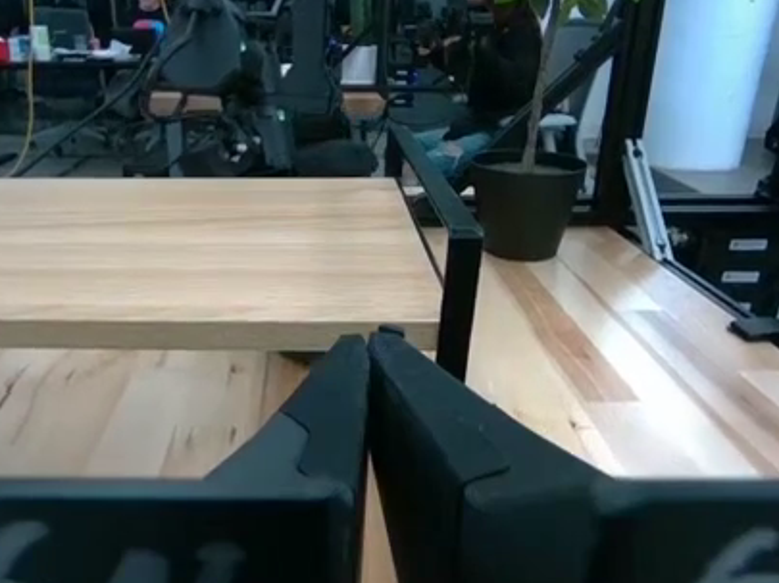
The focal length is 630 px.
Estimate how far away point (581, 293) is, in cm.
57.1
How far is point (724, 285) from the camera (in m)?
0.671
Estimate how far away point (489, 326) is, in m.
0.511
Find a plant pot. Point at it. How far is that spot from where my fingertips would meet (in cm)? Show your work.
Where the fingertips would meet: at (372, 361), depth ≈ 11.0 cm
Plant pot: at (526, 199), depth ≈ 62.1 cm
Ahead = object depth - fingertip depth = 62.1 - 11.0 = 51.1 cm
Right of the fingertips ≈ 20.1 cm
Down from the fingertips ≈ -7.2 cm
Straight-line distance = sqrt(ahead^2 + right^2 + down^2) = sqrt(51.1^2 + 20.1^2 + (-7.2)^2) = 55.4 cm
